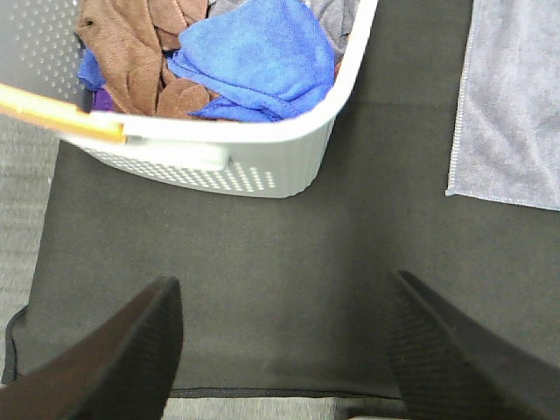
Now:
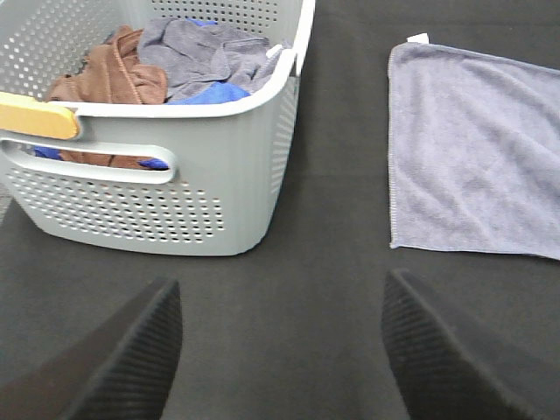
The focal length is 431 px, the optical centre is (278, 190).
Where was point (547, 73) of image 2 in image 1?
out of view
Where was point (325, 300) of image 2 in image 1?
[371, 247]
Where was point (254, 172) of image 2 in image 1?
[309, 156]
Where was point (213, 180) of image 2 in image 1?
[266, 166]
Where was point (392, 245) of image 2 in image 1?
[447, 192]
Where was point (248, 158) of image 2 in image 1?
[303, 152]
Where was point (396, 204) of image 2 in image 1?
[460, 144]
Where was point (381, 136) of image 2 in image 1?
[456, 50]
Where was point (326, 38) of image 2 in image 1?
out of view
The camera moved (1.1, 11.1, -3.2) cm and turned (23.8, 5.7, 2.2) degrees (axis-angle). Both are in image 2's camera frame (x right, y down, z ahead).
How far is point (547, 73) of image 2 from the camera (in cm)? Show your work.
In image 1: out of view, so can't triangulate
Depth ~ 58.2 cm
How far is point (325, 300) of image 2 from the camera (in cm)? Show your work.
In image 1: (371, 247)
Lens distortion: small
Without the rotation = (371, 247) rotated by (-23.8, -5.7, -2.2) degrees = (343, 446)
Disparity in y = 446 - 300 = 146 px
Pixels from centre = 446 - 190 = 256 px
Depth = (focal length * move down - pixels from centre * move ahead) / disparity = (431 * 11.1 - 256 * (-3.2)) / 146 = (4784.1 - (-819.2)) / 146 = 5603.3 / 146 = 38.4 cm
